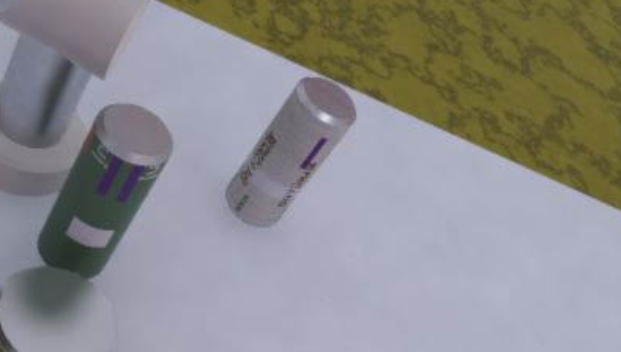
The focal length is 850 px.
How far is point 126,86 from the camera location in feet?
2.52

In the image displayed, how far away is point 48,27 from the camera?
531 millimetres

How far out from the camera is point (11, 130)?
598mm

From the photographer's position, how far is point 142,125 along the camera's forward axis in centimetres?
53.5

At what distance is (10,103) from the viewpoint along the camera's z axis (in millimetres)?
587

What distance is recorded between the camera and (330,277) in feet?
2.42

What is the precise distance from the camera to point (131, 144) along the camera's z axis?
1.700 ft

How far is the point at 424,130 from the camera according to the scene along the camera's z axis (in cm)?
98.2
